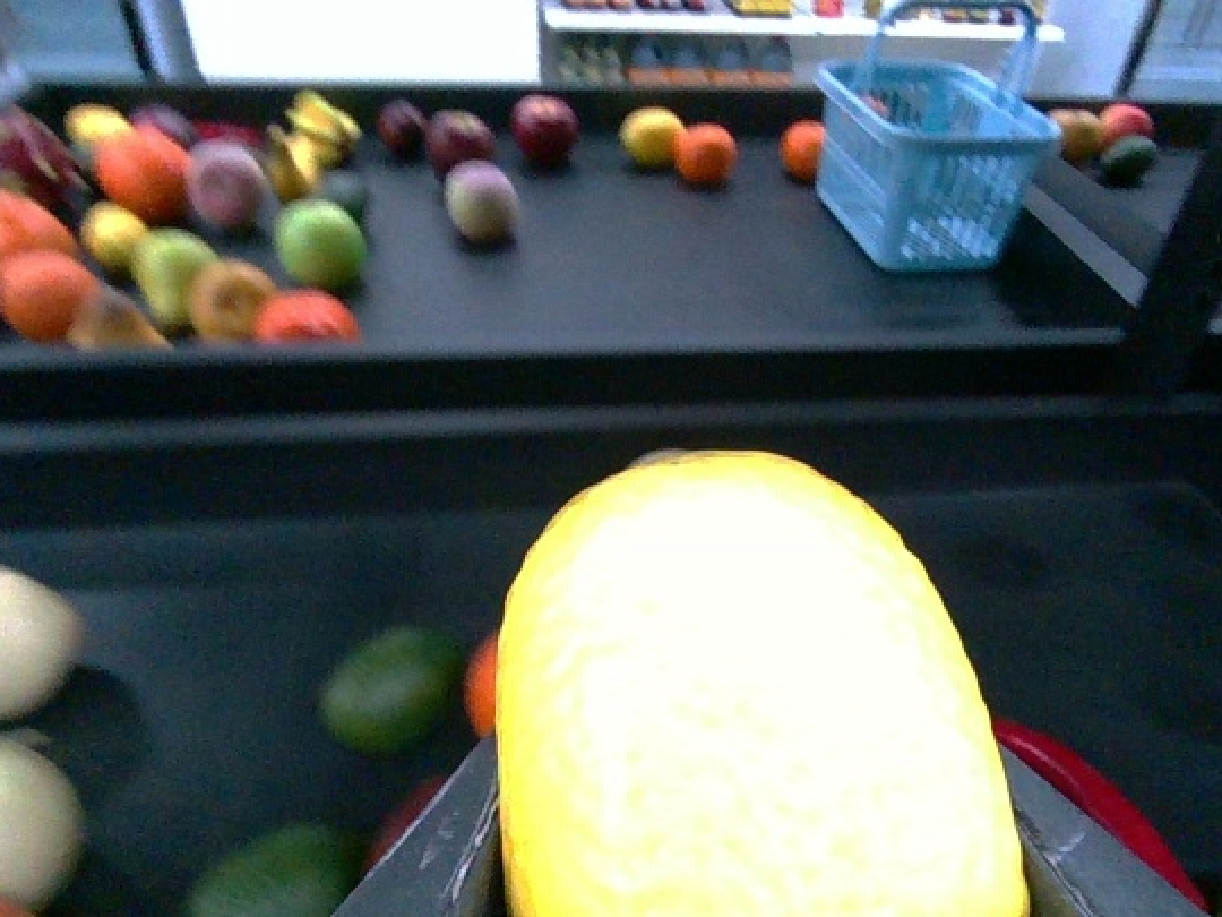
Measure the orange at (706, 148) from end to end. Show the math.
Actual size ~ 8.2 cm
Endpoints: (706, 123), (706, 186)
Size in the image = 186 - 123 = 63 px
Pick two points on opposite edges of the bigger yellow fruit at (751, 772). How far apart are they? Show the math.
Actual size ~ 4.4 cm
Endpoints: (500, 781), (1000, 764)
Size in the image = sqrt((1000 - 500)**2 + (781 - 764)**2) = 500 px
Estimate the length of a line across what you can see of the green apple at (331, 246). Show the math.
Actual size ~ 8.9 cm
Endpoints: (275, 232), (365, 255)
Size in the image = sqrt((365 - 275)**2 + (255 - 232)**2) = 93 px
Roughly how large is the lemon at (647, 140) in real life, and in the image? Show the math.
Actual size ~ 8.6 cm
Endpoints: (639, 167), (659, 107)
Size in the image = sqrt((659 - 639)**2 + (167 - 107)**2) = 63 px
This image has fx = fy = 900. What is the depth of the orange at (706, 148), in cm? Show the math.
Depth = focal length * actual size / size in the image = 900 * 8.2 / 63 = 117.1 cm
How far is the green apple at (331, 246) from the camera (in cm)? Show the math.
Depth = focal length * actual size / size in the image = 900 * 8.9 / 93 = 86.1 cm
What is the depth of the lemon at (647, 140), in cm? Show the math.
Depth = focal length * actual size / size in the image = 900 * 8.6 / 63 = 122.9 cm
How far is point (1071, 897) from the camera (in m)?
0.071
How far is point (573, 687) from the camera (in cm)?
7.6
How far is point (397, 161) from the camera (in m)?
1.233
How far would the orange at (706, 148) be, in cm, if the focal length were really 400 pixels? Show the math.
Depth = focal length * actual size / size in the image = 400 * 8.2 / 63 = 52.1 cm
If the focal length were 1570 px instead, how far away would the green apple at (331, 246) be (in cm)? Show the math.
Depth = focal length * actual size / size in the image = 1570 * 8.9 / 93 = 150.2 cm
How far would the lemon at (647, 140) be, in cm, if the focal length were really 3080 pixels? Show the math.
Depth = focal length * actual size / size in the image = 3080 * 8.6 / 63 = 420.4 cm
